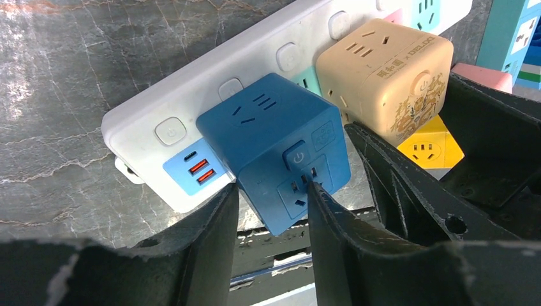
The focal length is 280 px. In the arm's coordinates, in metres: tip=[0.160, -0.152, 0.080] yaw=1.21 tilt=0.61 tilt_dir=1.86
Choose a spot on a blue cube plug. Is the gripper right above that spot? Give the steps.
Blue cube plug: at (271, 130)
Spot straight below the gripper: (271, 188)
Error right in the picture ≈ 0.001 m
Error up in the picture ≈ 0.034 m
Picture right, in the arm's axes = (cos(yaw), sin(yaw)) = (cos(1.21), sin(1.21)) = (0.353, 0.936)
Picture up, in the arm's axes = (-sin(yaw), cos(yaw)) = (-0.936, 0.353)
Move = error right * picture right + error up * picture up = 0.001 * (0.353, 0.936) + 0.034 * (-0.936, 0.353) = (-0.031, 0.013) m
Target = tip + move = (0.160, -0.152) + (-0.031, 0.013) = (0.129, -0.139) m
Length of the move = sqrt((-0.031)^2 + 0.013^2) = 0.034 m
Lined up (within 0.02 m)? 0.034 >= 0.02, so no
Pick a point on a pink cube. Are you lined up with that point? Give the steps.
Pink cube: at (494, 79)
Spot straight below the gripper: (271, 188)
Error right in the picture ≈ 0.285 m
Error up in the picture ≈ 0.012 m
Picture right, in the arm's axes = (cos(yaw), sin(yaw)) = (cos(1.21), sin(1.21)) = (0.353, 0.936)
Picture up, in the arm's axes = (-sin(yaw), cos(yaw)) = (-0.936, 0.353)
Move = error right * picture right + error up * picture up = 0.285 * (0.353, 0.936) + 0.012 * (-0.936, 0.353) = (0.089, 0.271) m
Target = tip + move = (0.160, -0.152) + (0.089, 0.271) = (0.249, 0.119) m
Length of the move = sqrt(0.089^2 + 0.271^2) = 0.285 m
Lined up (within 0.02 m)? 0.285 >= 0.02, so no
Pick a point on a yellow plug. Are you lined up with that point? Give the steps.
Yellow plug: at (430, 148)
Spot straight below the gripper: (271, 188)
Error right in the picture ≈ 0.184 m
Error up in the picture ≈ -0.037 m (measured in the arm's xy plane; from this camera angle, the point appears above the landing spot)
Picture right, in the arm's axes = (cos(yaw), sin(yaw)) = (cos(1.21), sin(1.21)) = (0.353, 0.936)
Picture up, in the arm's axes = (-sin(yaw), cos(yaw)) = (-0.936, 0.353)
Move = error right * picture right + error up * picture up = 0.184 * (0.353, 0.936) + (-0.037) * (-0.936, 0.353) = (0.100, 0.159) m
Target = tip + move = (0.160, -0.152) + (0.100, 0.159) = (0.260, 0.007) m
Length of the move = sqrt(0.100^2 + 0.159^2) = 0.188 m
Lined up (within 0.02 m)? 0.188 >= 0.02, so no
